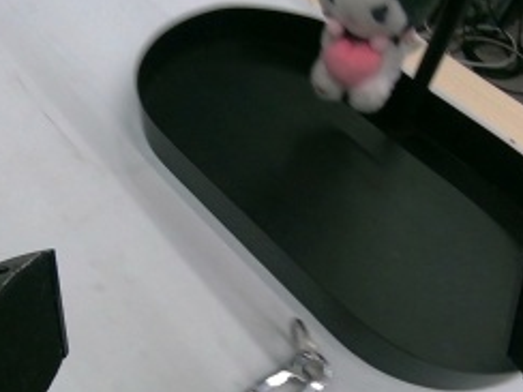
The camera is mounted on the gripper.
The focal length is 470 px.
From this vantage point, how far off is the small plush toy seen at (371, 39)? In inches, please. Roughly is fine. Return JSON.
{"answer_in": 9}
Could you tell me whether the pink heart seen at (352, 61) would fit into a gap 0.56 inches wide? Return JSON.
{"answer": false}
Looking at this photo, what's the depth of the pink heart seen at (352, 61)? In inches, please. Roughly is fine. Return JSON.
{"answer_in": 10}
